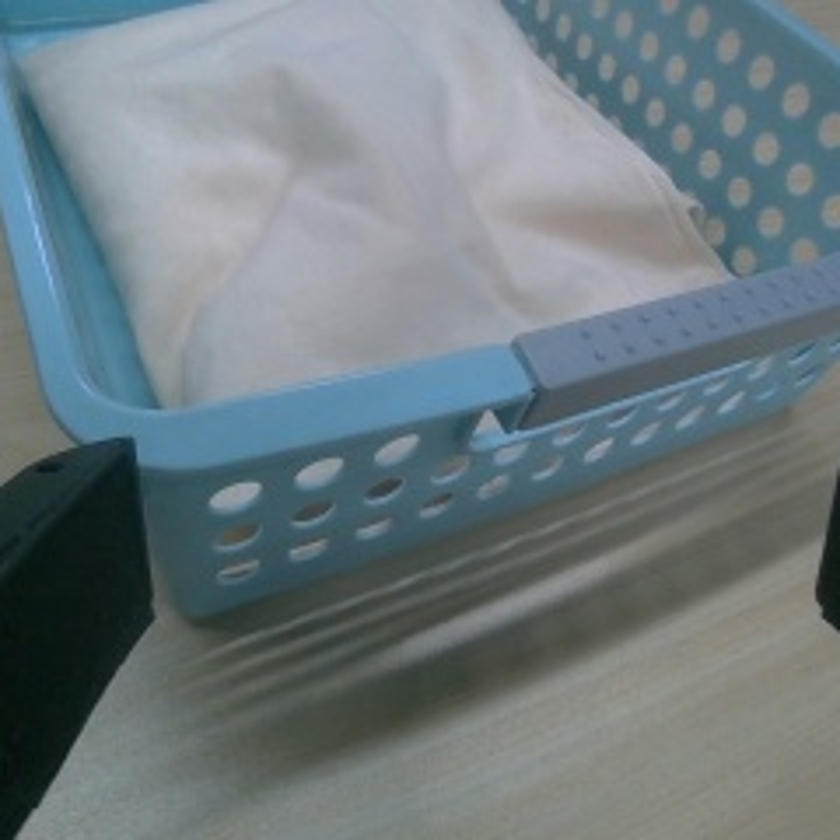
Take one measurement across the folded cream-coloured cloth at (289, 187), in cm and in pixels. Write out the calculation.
Physical size ≈ 16.9 cm
Edge pixels: (92, 226), (611, 124)
Apparent size = sqrt((611 - 92)^2 + (226 - 124)^2) = 529 px
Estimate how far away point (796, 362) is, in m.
0.20
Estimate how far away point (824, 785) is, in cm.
17.0
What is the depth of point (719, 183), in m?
0.24
